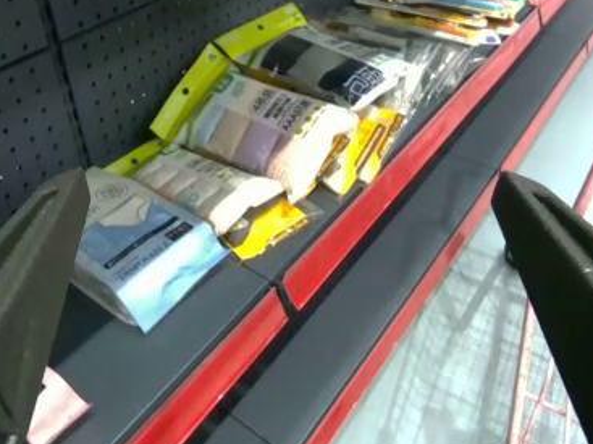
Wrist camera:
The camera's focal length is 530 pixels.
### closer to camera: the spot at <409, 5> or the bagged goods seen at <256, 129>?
bagged goods seen at <256, 129>

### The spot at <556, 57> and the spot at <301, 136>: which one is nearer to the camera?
spot at <301, 136>

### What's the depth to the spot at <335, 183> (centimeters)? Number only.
64.1

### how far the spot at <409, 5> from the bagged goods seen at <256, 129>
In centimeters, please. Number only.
52.2

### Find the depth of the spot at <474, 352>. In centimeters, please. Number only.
110.1

